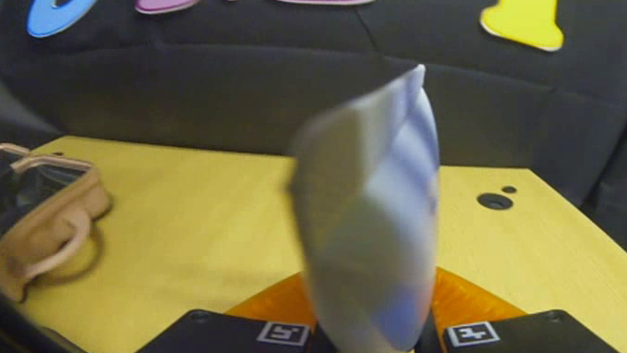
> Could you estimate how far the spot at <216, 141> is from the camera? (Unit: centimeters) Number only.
49.8
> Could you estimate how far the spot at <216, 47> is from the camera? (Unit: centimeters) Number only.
38.0
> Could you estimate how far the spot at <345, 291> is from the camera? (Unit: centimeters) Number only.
7.1
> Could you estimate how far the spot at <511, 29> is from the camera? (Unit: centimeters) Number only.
31.2
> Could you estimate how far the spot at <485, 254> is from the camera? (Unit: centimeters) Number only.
26.2
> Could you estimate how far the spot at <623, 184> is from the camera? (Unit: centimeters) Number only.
38.3
